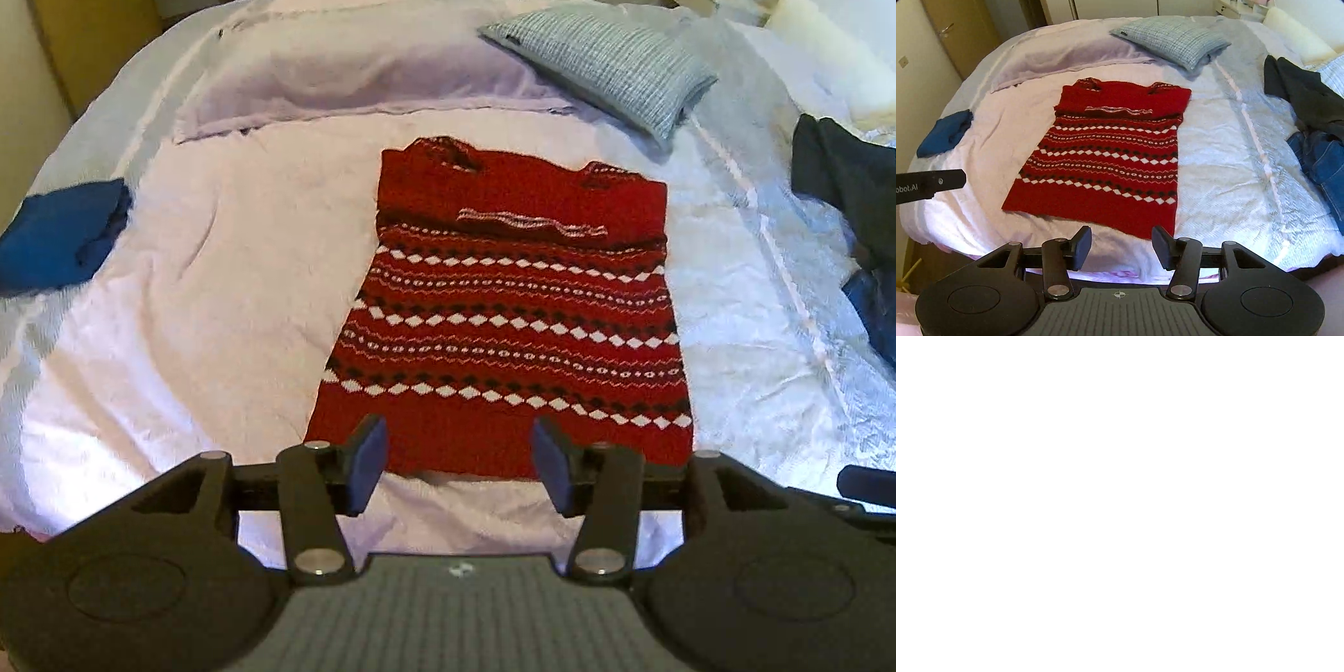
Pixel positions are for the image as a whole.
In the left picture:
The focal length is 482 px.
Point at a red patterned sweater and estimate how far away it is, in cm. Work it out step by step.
Position in the image: (507, 323)
Opposite edges: (357, 294), (679, 349)
Size in the image = sqrt((679 - 357)**2 + (349 - 294)**2) = 327 px
Actual size ~ 38.9 cm
Distance from the camera = focal length * actual size / size in the image = 482 * 38.9 / 327 = 57.3 cm
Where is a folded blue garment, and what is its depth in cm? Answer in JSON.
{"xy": [52, 246], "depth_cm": 52.7}
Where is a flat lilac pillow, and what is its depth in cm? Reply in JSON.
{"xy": [341, 85], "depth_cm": 79.4}
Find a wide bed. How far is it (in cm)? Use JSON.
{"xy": [168, 310], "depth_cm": 53.6}
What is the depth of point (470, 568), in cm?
6.1
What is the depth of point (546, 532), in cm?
41.2
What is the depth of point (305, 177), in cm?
70.8
